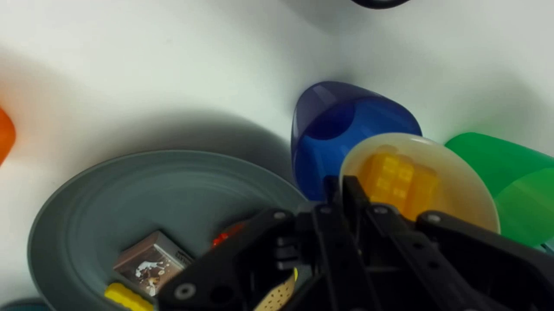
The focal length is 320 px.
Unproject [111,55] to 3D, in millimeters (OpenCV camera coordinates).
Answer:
(-115, -69, 219)

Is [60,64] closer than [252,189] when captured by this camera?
Yes

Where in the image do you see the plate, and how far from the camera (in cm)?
(173, 185), 26.6 cm

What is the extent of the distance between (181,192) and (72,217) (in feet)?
0.278

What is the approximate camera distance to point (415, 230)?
4.67 inches

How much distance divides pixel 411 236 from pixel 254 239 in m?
0.051

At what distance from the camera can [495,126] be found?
27.9 cm

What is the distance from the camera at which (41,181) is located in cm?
26.0

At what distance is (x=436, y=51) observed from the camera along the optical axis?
0.242 meters

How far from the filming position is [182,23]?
0.701 ft

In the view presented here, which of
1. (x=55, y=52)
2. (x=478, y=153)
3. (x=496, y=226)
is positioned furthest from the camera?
(x=478, y=153)

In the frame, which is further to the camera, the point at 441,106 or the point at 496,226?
the point at 441,106

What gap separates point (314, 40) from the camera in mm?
229

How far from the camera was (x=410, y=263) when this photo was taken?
8.9cm

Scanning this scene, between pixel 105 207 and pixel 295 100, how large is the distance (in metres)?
0.180

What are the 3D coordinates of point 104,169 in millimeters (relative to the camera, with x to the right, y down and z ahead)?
(-123, 9, 226)

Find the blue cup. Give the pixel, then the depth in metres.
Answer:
[337,130], 0.247 metres

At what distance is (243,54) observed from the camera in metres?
0.228

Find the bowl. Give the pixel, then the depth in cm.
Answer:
(465, 198), 17.4 cm

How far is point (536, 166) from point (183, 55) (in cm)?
24.8
